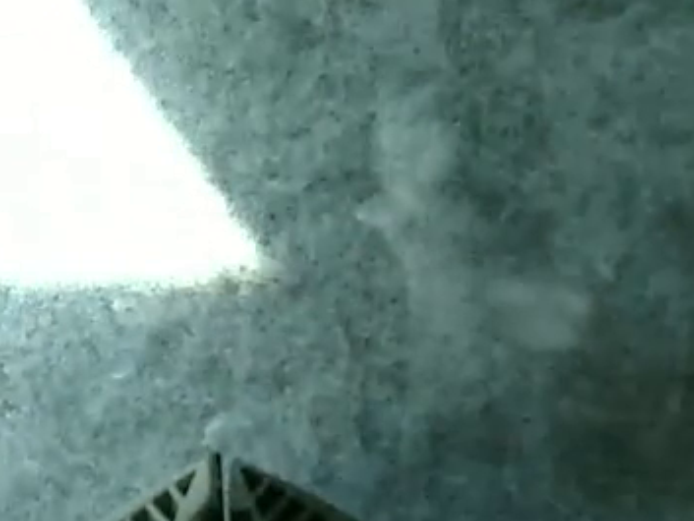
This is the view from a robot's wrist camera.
Which of these is closer to the viewer: the point at <187, 368> or the point at <89, 52>?
point at <187, 368>
Depth reading at the point at <541, 85> in cm?
15.6
How distant is the point at <608, 213> from the point at <541, 85> in cm?
2.5
Camera-to-point at <608, 213> range in cm?
14.7
What's the camera's distance to the point at <402, 356> in cm?
14.9
